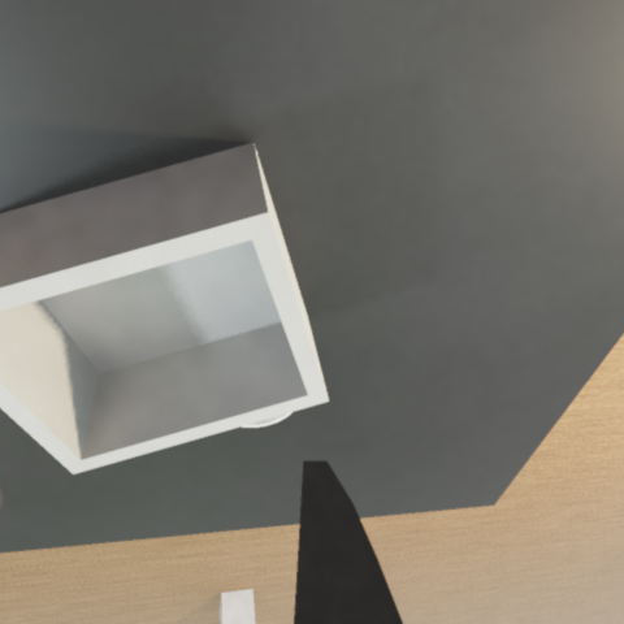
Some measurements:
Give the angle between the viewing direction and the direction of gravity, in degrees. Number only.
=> 41
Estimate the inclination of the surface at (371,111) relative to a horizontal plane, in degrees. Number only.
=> 0
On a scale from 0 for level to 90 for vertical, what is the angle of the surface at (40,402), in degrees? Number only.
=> 90
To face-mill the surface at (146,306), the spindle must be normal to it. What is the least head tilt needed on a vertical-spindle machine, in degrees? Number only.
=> 0
